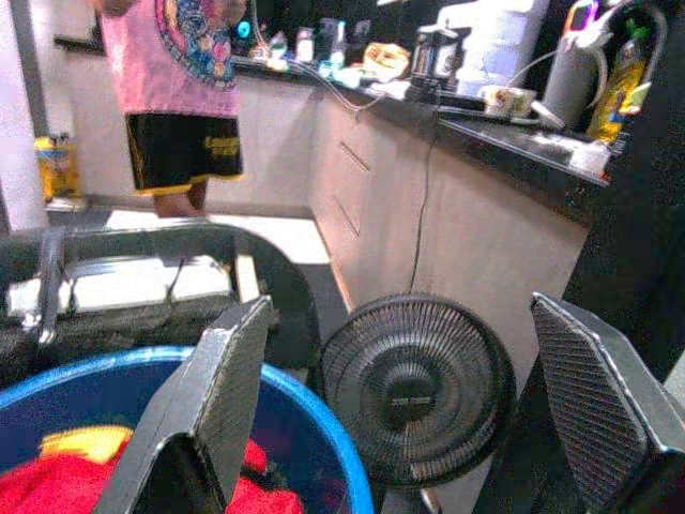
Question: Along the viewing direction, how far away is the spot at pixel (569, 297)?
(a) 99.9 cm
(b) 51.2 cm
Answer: (b)

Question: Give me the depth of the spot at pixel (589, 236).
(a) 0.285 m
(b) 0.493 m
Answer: (b)

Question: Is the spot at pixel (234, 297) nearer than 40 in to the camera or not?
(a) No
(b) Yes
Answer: (b)

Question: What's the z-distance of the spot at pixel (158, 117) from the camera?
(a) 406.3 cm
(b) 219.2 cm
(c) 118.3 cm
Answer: (c)

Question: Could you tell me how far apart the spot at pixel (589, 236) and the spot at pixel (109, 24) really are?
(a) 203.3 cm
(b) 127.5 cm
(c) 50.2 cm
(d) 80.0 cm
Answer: (b)

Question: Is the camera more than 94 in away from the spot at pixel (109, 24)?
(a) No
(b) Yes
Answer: (a)

